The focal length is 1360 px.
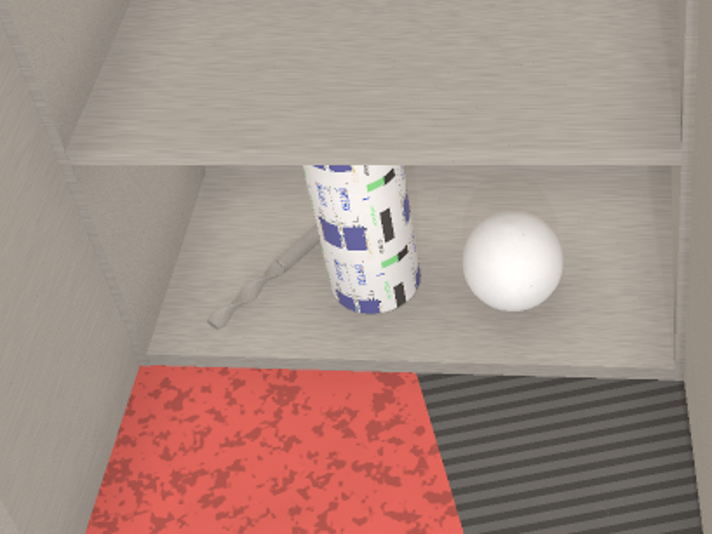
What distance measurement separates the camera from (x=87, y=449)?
2.383 feet

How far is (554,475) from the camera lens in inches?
27.97

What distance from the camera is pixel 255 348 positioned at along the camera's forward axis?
2.574 feet

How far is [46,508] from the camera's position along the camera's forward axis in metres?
0.68

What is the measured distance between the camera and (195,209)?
871mm

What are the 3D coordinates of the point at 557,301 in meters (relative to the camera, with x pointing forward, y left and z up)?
(0.775, -0.115, -0.020)

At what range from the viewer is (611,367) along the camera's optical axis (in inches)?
29.12

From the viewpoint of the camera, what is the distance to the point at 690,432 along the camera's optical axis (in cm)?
71.6

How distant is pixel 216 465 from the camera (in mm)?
746

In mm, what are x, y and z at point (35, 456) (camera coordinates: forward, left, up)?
(664, 154, -91)

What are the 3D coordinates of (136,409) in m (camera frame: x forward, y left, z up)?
(0.780, 0.124, -0.081)

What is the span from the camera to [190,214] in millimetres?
865
